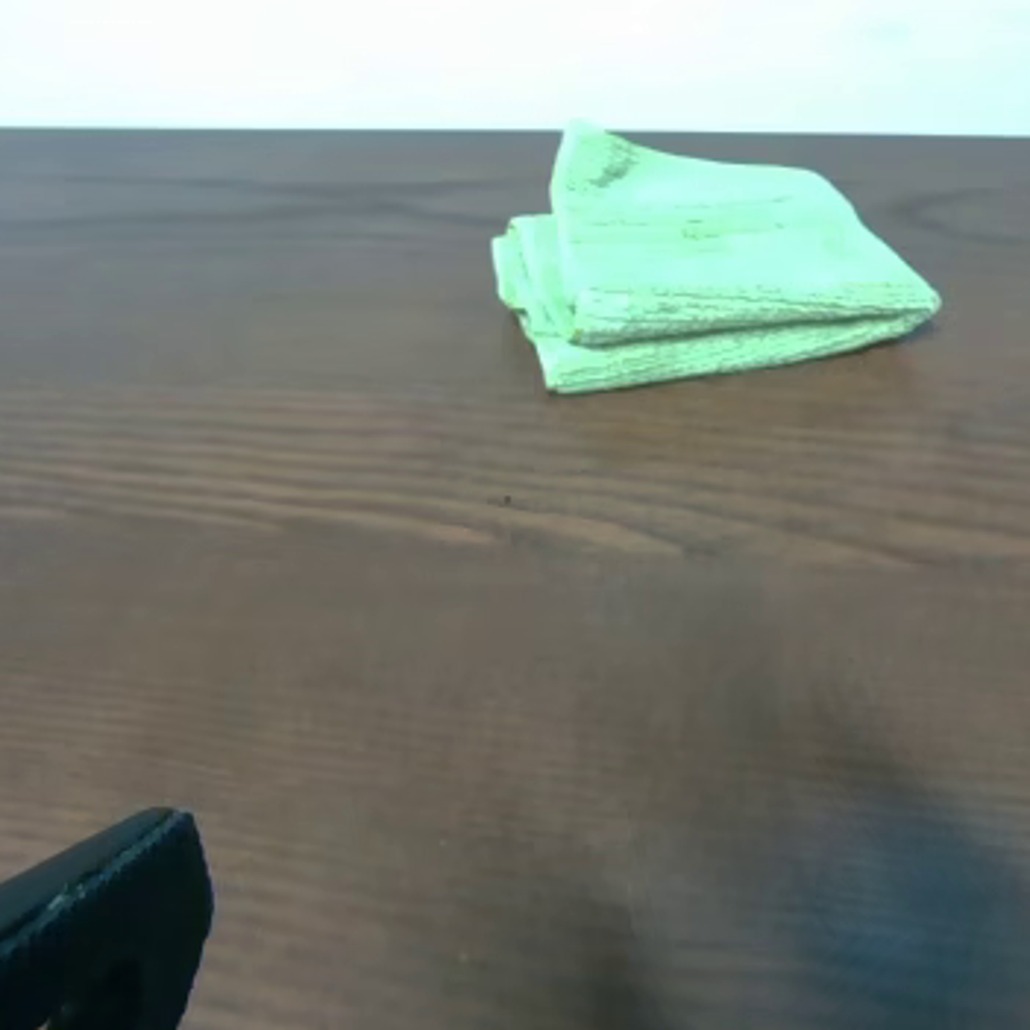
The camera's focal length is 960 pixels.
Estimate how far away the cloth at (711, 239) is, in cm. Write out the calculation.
True span ≈ 15.3 cm
Endpoints: (498, 270), (858, 219)
Apparent span = √((858 - 498)² + (270 - 219)²) = 364 px
Distance from the camera = focal length · true span / apparent span = 960 · 15.3 / 364 = 40.4 cm
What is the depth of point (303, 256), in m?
0.468
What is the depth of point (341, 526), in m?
0.326
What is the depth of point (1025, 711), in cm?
26.4
